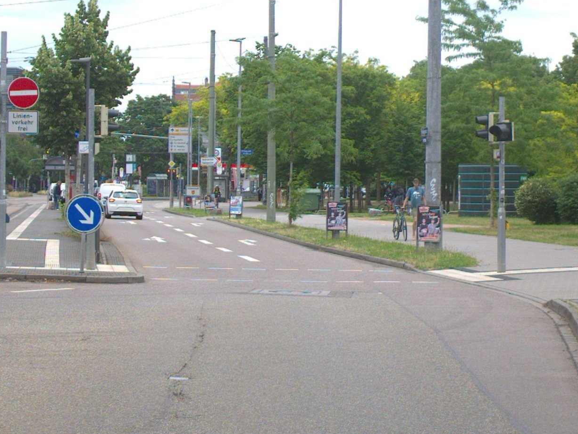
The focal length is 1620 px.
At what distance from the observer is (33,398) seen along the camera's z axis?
38.8ft

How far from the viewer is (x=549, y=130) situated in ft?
200

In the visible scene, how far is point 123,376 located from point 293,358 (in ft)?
8.26

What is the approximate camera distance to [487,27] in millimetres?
59614

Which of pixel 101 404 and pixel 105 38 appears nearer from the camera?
pixel 101 404

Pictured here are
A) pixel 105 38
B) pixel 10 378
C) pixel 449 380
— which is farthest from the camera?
pixel 105 38

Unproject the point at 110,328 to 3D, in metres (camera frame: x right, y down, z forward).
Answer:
(-2.02, 1.26, 18.28)

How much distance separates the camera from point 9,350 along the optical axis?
15283 millimetres

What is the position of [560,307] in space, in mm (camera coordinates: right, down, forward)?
(3908, 1299, 23454)

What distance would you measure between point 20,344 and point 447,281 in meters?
15.6

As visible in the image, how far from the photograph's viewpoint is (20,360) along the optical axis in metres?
14.5

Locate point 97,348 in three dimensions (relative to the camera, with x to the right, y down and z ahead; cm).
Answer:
(-186, 127, 1571)

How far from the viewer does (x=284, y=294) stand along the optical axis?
25.7 m

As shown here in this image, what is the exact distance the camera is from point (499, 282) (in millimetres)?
29995

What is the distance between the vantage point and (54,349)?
15550 mm

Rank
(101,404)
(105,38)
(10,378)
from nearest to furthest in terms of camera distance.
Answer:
1. (101,404)
2. (10,378)
3. (105,38)

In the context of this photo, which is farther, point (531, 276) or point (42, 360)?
point (531, 276)

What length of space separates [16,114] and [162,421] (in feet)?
67.9

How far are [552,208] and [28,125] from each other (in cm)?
3955

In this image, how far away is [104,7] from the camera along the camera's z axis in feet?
146

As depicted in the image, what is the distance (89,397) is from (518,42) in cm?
4928

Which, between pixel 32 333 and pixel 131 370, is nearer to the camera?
pixel 131 370

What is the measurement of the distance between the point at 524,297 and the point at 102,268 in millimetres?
9017
